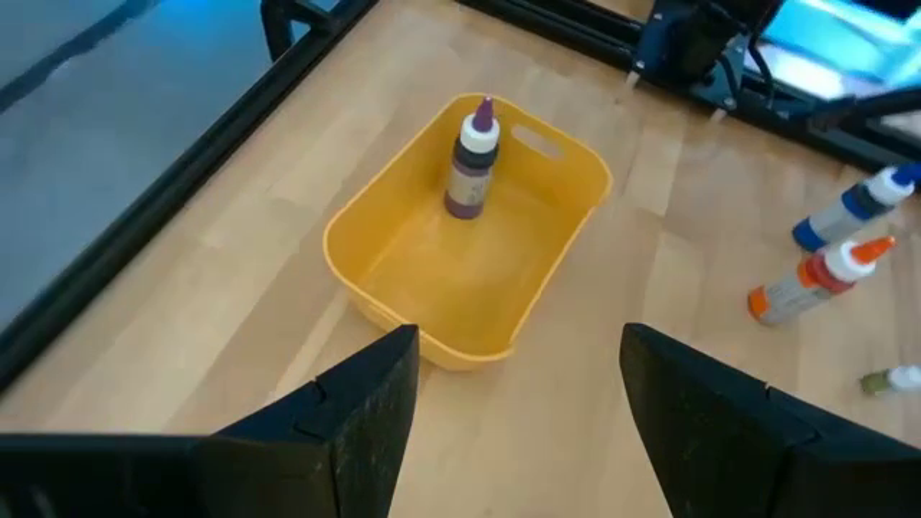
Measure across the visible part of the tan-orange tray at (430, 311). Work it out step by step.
True span: about 15.9 cm
Edge pixels: (377, 174), (548, 277)
Span in pixels = sqrt((548 - 377)^2 + (277 - 174)^2) = 200 px
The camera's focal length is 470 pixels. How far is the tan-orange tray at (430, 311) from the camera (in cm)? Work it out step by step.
Depth = focal length * true span / span in pixels = 470 * 15.9 / 200 = 37.4 cm
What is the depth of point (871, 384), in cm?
39.2
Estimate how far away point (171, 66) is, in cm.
158.2
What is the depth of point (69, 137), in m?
1.389
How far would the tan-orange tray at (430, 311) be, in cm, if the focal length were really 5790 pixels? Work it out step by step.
Depth = focal length * true span / span in pixels = 5790 * 15.9 / 200 = 460.3 cm
